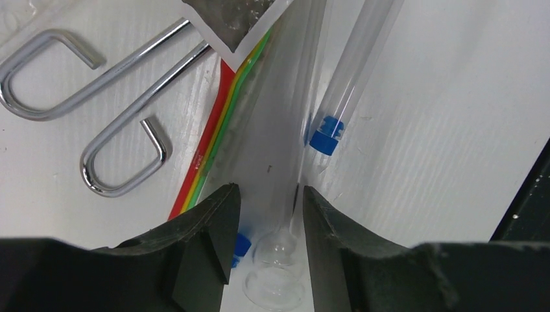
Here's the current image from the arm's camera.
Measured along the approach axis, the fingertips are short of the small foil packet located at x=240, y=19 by 2.6 cm.
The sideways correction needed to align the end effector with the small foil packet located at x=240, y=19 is 1.0 cm to the left.
